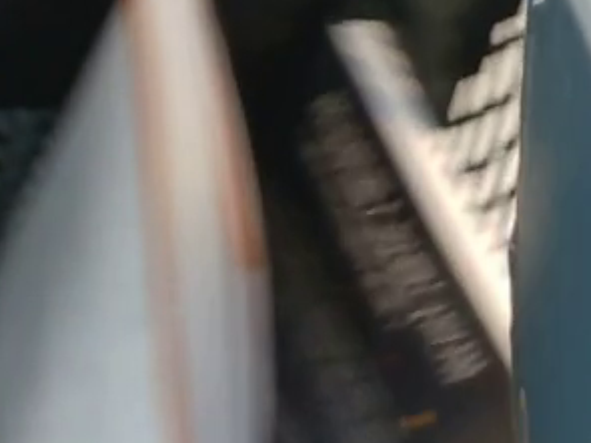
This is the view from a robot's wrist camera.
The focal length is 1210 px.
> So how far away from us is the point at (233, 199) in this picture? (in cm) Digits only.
29.4
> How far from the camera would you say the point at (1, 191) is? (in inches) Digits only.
16.6
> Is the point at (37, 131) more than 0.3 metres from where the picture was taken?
yes
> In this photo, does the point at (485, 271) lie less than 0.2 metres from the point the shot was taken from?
no
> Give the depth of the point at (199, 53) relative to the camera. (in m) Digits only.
0.311
